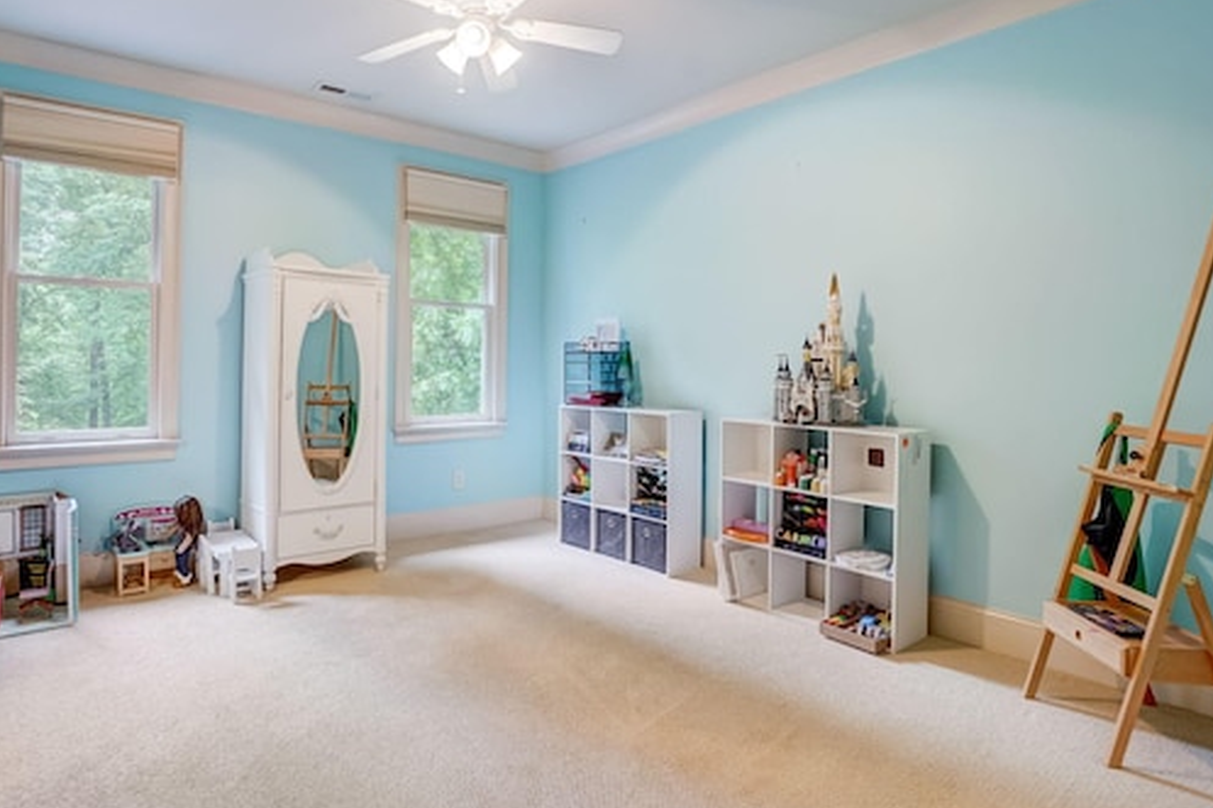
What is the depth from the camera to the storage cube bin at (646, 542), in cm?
412.5
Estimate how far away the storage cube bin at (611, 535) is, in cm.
433.6
